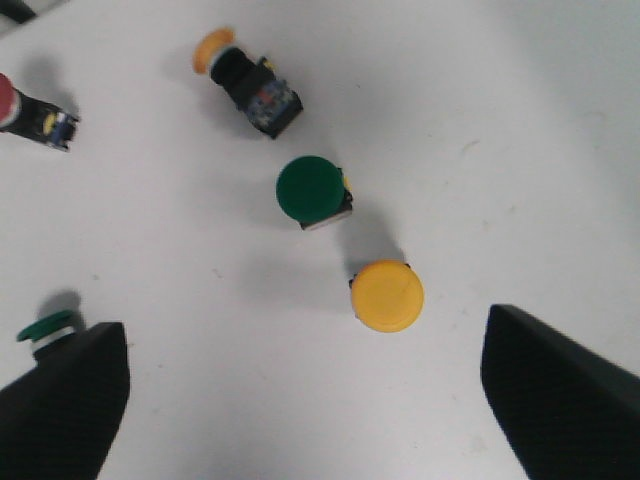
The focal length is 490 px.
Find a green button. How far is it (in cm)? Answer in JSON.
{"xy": [312, 191], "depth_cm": 28.0}
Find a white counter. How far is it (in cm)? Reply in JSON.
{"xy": [520, 150], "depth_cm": 33.8}
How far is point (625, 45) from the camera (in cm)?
33.8
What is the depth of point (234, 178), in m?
0.364
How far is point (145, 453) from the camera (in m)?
0.349
